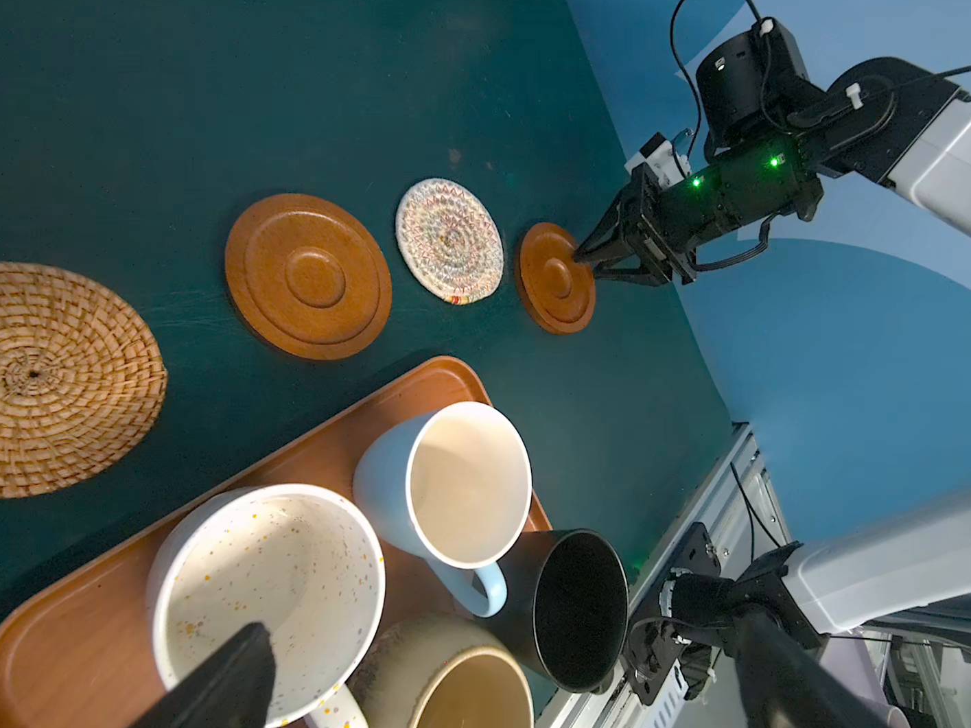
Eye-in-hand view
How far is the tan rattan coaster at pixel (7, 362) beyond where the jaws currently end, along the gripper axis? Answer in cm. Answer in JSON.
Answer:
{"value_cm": 13.6}
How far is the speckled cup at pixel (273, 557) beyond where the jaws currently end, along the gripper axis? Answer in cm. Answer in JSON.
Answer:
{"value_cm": 13.6}
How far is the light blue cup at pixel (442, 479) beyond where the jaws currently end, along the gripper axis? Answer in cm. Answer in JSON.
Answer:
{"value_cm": 19.1}
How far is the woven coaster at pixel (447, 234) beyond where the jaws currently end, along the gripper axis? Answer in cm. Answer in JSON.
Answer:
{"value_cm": 33.6}
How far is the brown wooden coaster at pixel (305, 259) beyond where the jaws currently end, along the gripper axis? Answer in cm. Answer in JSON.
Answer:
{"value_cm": 24.8}
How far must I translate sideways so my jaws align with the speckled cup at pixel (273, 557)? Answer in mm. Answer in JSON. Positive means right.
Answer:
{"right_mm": -133}
